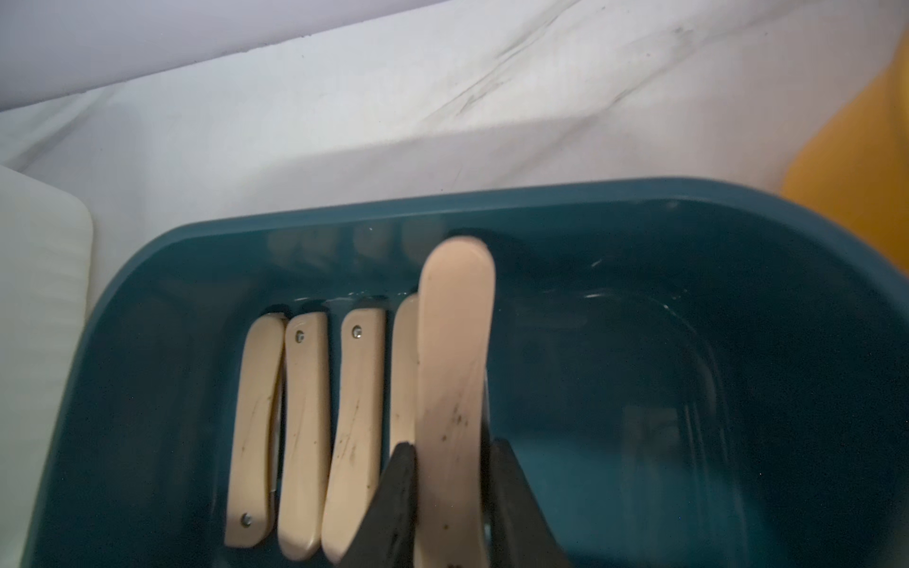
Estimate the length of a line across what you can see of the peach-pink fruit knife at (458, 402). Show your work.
True span ~ 1.9 cm
Edges: (416, 401), (485, 403)
Span in the image = sqrt((485 - 416)**2 + (403 - 401)**2) = 69 px
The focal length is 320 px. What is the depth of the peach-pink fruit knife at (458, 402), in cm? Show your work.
Distance = focal length * true span / span in the image = 320 * 1.9 / 69 = 8.8 cm
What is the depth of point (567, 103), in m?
0.161
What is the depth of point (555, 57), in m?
0.168
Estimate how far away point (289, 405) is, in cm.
15.2
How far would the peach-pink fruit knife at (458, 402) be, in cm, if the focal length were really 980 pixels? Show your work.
Distance = focal length * true span / span in the image = 980 * 1.9 / 69 = 27.0 cm
